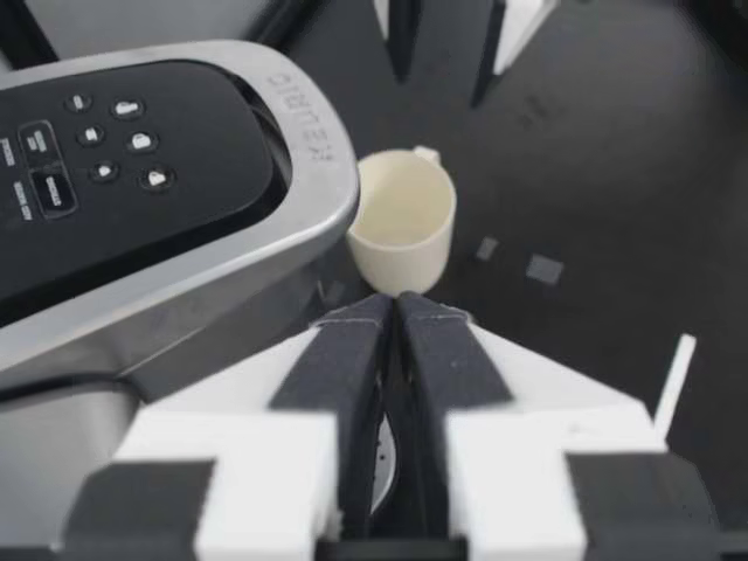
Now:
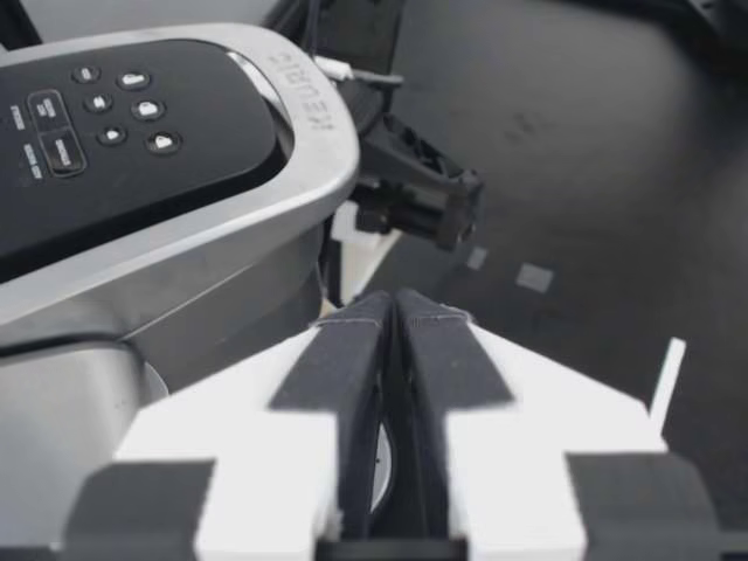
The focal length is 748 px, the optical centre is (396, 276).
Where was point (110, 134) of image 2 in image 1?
[102, 171]
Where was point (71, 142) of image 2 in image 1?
[62, 179]
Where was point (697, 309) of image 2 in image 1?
[708, 304]
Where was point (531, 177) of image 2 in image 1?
[543, 164]
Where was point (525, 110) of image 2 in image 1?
[538, 93]
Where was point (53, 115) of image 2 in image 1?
[44, 149]
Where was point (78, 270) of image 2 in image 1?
[71, 317]
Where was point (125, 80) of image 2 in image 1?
[119, 109]
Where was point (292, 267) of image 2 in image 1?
[291, 296]
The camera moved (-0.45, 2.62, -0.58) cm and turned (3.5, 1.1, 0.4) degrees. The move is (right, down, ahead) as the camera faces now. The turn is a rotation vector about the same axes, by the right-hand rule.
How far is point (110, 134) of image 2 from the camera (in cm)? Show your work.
In image 1: (102, 171)
Lens distortion: small
Without the rotation = (102, 171) rotated by (-3.5, -1.1, -0.4) degrees = (87, 219)
Parallax in y = 219 - 134 = 85 px
Pixels from centre = 219 - 276 = -57 px
Depth = (focal length * move down - pixels from centre * move ahead) / parallax = (748 * 2.62 - (-57) * (-0.58)) / 85 = (1959.76 - 33.06) / 85 = 1926.7 / 85 = 22.7 cm
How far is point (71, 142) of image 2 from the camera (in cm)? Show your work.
In image 1: (62, 179)
Lens distortion: small
Without the rotation = (62, 179) rotated by (-3.5, -1.1, -0.4) degrees = (46, 227)
Parallax in y = 227 - 142 = 85 px
Pixels from centre = 227 - 276 = -49 px
Depth = (focal length * move down - pixels from centre * move ahead) / parallax = (748 * 2.62 - (-49) * (-0.58)) / 85 = (1959.76 - 28.42) / 85 = 1931.34 / 85 = 22.7 cm
